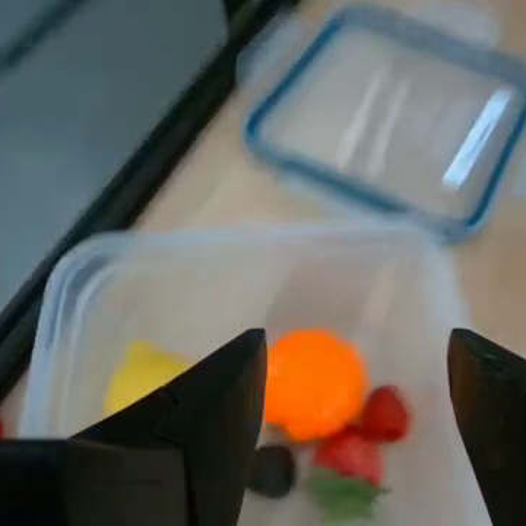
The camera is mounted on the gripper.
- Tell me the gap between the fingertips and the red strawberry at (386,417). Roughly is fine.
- Around 12 centimetres.
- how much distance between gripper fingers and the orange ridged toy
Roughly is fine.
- Around 10 centimetres.
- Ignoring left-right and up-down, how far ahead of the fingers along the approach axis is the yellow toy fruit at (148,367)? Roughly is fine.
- Around 8 centimetres.
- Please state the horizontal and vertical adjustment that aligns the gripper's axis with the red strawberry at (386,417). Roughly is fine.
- Right by 2 centimetres, then down by 8 centimetres.
